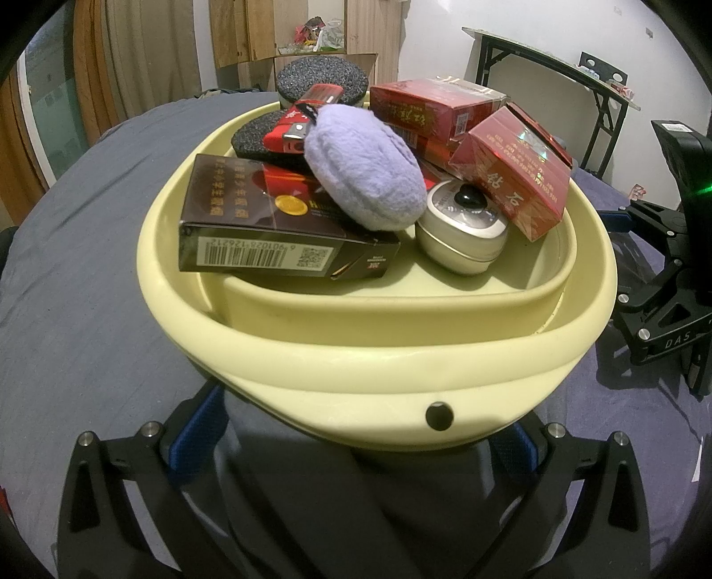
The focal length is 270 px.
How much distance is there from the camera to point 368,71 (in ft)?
3.789

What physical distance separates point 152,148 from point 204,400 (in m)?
0.303

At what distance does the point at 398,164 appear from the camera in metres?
0.085

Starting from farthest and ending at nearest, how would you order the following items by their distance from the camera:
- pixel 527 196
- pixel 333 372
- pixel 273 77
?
pixel 273 77, pixel 527 196, pixel 333 372

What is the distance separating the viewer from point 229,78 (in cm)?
132.7

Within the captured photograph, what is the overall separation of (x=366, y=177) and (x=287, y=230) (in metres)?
0.030

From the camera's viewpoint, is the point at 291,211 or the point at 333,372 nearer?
the point at 333,372

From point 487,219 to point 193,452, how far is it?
133 mm

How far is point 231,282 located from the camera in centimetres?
8.0

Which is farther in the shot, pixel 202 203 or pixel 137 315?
pixel 137 315

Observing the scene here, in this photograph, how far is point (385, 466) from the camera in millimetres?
73

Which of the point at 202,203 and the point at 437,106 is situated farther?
the point at 437,106

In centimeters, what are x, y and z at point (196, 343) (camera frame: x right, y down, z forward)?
(-4.2, 1.5, 6.3)

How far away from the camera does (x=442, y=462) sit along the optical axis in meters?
0.073

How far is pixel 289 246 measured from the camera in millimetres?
83

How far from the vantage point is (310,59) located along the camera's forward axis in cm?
14.8

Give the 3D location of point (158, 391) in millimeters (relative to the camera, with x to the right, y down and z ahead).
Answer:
(-81, 42, 85)

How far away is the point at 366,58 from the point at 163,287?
5.327 feet

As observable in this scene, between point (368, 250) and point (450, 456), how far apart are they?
0.255ft

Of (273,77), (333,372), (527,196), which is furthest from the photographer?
(273,77)

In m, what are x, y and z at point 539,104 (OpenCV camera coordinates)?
(1.192, -1.187, 1.144)

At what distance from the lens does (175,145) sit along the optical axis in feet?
0.707
